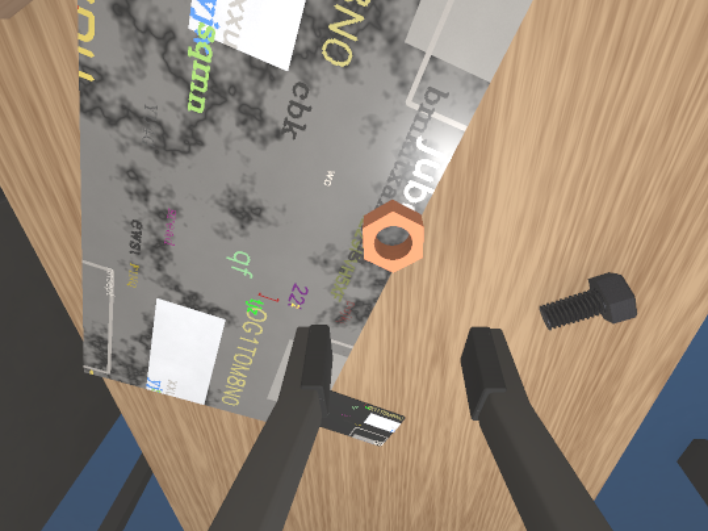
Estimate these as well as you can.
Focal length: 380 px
Operator: What's the distance from my viewpoint to the card at (360, 419)?
[a] 367 millimetres [b] 571 millimetres
Robot: a
Operator: camera to the nut at (398, 251) distance pls
[a] 183 millimetres [b] 258 millimetres [c] 130 millimetres [d] 93 millimetres
Robot: b
Operator: Depth reading at the spot at (151, 451)?
[a] 3073 millimetres [b] 812 millimetres [c] 418 millimetres [d] 1580 millimetres
Robot: c
Operator: What's nearer the camera in this picture, the spot at (95, 115) or the spot at (552, 271)?
[a] the spot at (552, 271) [b] the spot at (95, 115)
Robot: b
